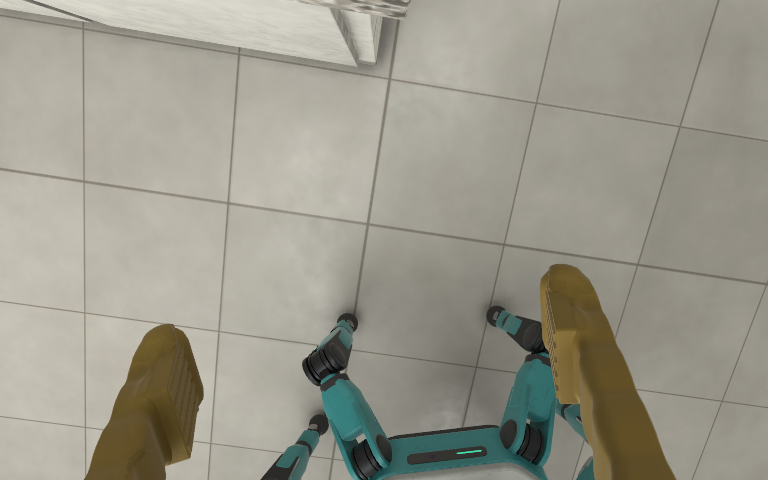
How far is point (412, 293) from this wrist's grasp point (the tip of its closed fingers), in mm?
888

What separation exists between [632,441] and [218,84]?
99.2 centimetres

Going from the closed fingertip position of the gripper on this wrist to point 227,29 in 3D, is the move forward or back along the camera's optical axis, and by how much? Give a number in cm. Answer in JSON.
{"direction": "forward", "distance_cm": 45.1}

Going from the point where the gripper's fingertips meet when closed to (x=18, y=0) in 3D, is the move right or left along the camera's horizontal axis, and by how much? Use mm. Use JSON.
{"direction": "left", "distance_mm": 516}

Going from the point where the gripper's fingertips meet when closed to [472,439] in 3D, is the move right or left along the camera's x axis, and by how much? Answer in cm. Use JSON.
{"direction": "right", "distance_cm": 14.5}

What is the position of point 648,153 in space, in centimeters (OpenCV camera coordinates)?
(54.8, -17.9, 97.8)

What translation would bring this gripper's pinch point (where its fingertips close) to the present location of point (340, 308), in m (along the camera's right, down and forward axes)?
(-0.092, 0.120, 0.889)

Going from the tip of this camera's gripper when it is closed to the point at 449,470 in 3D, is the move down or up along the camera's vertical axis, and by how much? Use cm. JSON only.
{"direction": "down", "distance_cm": 30.4}

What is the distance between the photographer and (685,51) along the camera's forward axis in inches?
36.53

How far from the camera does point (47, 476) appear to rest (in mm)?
1173

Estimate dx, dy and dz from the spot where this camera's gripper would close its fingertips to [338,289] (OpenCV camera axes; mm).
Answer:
(-95, 76, 878)

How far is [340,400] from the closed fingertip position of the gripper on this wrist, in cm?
63.5

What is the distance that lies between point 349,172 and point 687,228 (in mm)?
738

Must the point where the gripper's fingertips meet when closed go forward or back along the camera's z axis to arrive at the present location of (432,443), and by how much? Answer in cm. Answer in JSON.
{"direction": "forward", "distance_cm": 57.2}

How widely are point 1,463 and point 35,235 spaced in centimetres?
61.1

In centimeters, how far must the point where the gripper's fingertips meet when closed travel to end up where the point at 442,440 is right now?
65.0

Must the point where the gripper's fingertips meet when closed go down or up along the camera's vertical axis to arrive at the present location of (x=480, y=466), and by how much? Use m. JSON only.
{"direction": "down", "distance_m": 0.297}

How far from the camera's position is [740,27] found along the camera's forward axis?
3.009ft

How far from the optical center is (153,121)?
3.142 ft

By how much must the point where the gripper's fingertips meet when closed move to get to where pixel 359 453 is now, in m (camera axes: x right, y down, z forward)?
(-0.032, 0.293, 0.549)
